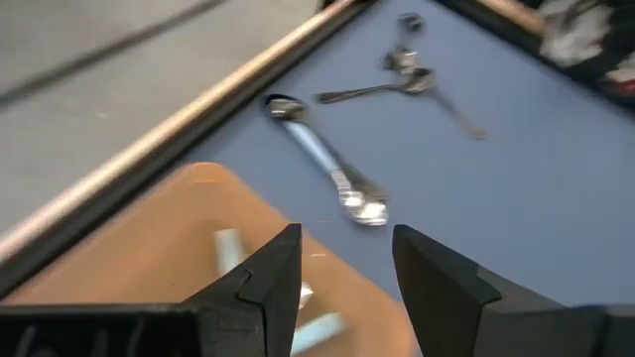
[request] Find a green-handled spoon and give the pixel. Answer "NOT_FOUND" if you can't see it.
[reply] NOT_FOUND
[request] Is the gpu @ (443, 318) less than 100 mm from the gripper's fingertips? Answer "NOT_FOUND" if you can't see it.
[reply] NOT_FOUND
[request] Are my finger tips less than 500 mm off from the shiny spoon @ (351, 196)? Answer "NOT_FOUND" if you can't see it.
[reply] yes
